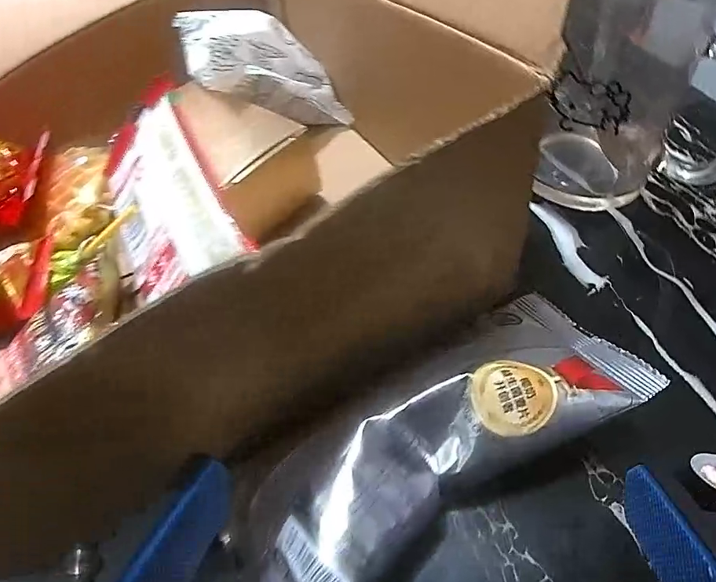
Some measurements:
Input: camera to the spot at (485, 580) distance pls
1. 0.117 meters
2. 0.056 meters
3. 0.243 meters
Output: 1. 0.117 meters
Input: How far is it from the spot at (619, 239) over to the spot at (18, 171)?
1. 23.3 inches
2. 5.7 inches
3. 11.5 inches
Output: 3. 11.5 inches
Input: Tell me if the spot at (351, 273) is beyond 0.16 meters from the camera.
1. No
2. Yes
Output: 1. No
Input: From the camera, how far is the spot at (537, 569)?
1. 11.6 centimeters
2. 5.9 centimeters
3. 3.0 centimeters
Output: 1. 11.6 centimeters
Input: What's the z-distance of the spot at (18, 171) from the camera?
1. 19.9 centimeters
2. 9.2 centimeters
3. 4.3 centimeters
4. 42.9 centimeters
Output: 1. 19.9 centimeters
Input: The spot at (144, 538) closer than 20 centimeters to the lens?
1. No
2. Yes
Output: 2. Yes
